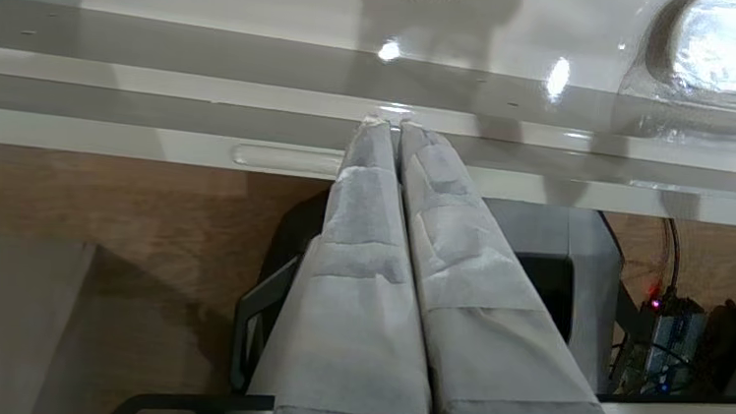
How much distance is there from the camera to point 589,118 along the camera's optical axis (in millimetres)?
515

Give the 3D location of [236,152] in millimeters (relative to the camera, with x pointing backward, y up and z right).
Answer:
(-333, 28, -70)

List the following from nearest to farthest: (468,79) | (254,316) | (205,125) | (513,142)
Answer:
(205,125)
(513,142)
(468,79)
(254,316)

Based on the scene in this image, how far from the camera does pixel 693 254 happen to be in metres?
1.21

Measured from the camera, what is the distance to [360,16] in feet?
1.72

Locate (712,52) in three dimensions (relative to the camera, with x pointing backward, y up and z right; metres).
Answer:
(-0.567, 0.135, 0.299)

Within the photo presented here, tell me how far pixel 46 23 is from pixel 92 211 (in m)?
0.59

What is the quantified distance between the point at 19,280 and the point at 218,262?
0.29m

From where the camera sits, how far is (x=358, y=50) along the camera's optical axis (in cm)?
53.5

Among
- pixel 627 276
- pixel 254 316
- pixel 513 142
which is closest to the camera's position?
pixel 513 142

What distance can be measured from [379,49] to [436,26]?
0.05 meters

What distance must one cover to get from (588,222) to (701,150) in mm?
375

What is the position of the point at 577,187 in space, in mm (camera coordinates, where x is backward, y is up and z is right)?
(-385, 12, 122)

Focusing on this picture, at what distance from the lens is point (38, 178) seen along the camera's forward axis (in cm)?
92.0

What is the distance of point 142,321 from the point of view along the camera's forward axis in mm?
1031

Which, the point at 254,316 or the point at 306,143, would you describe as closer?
the point at 306,143

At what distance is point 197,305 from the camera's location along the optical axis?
103.9 centimetres

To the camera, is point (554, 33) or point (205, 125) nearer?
point (205, 125)

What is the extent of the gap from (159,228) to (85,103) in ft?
2.21

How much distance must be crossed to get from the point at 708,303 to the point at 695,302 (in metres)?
0.05

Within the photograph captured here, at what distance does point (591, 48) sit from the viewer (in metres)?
0.58

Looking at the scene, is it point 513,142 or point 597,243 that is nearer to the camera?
point 513,142

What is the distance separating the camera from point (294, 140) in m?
0.35
